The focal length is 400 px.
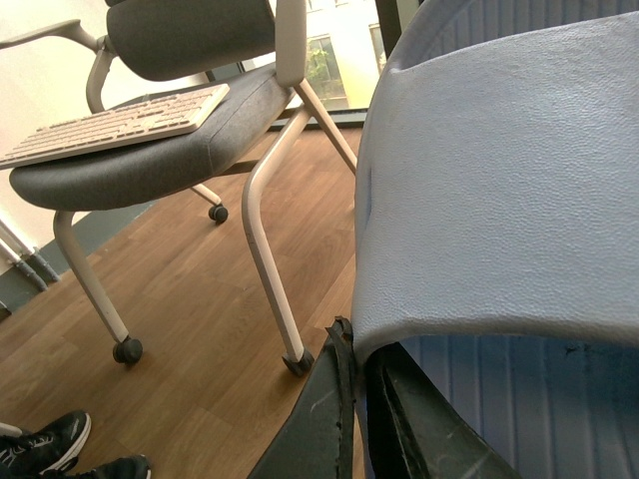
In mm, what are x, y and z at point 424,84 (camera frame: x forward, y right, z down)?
(99, 26, -40)

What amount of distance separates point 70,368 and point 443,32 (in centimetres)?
117.4

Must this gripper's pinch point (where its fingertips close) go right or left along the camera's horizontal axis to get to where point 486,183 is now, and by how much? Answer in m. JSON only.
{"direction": "right", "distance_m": 0.022}

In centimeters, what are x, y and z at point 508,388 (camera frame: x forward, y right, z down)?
(13.0, 6.2, 4.7)

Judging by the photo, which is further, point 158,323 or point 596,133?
point 158,323

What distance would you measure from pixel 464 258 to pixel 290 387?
0.743 meters

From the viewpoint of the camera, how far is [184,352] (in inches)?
36.48

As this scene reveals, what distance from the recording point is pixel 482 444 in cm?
6.1

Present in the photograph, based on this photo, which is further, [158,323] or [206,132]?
[158,323]

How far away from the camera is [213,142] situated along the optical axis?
549 millimetres

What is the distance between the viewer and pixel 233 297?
1.044m

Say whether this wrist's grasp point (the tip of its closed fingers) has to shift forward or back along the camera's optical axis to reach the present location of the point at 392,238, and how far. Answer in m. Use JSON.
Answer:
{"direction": "back", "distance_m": 0.021}

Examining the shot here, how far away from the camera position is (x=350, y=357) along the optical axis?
0.077 meters

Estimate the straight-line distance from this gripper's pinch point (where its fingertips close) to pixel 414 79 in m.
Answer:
0.067

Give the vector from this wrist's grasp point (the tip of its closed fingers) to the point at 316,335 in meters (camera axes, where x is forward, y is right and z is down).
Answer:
(0.740, -0.016, 0.170)

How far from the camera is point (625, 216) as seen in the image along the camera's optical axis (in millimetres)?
61

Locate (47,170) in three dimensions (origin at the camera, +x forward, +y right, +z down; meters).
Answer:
(0.633, -0.436, -0.120)

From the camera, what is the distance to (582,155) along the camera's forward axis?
0.068 meters

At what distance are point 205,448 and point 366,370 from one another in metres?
0.746

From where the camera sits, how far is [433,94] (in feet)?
0.310

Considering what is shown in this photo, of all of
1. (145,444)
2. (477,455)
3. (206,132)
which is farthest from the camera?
(145,444)

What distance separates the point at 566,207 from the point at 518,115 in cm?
2.3

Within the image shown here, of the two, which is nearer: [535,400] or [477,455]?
[477,455]

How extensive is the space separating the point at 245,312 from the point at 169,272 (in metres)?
0.401

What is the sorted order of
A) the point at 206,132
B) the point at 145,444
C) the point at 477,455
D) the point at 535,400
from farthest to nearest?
the point at 145,444, the point at 206,132, the point at 535,400, the point at 477,455

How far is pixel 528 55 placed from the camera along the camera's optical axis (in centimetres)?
8.5
